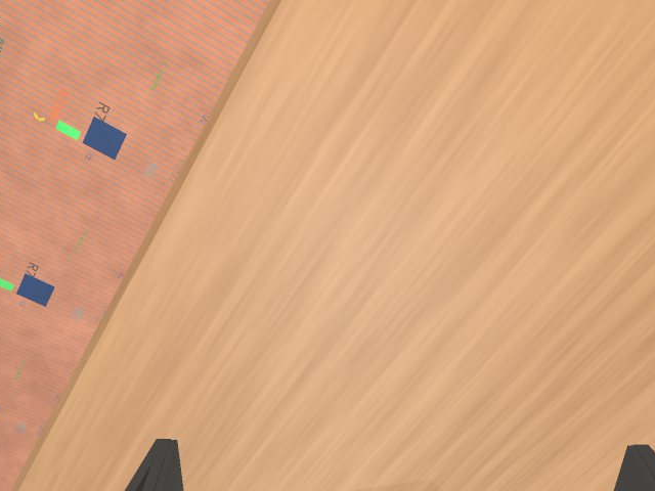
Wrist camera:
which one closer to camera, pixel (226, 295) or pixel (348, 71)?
Pixel (348, 71).

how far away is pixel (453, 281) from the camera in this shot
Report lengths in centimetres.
15.1cm.

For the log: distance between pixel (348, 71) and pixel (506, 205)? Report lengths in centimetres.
4.9cm.

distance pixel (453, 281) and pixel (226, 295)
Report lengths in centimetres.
5.8cm.

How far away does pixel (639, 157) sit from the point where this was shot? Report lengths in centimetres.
13.6cm.

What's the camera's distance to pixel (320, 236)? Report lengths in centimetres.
14.5cm.

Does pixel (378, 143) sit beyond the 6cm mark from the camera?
Yep.

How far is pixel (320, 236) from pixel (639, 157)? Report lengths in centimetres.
7.5cm.

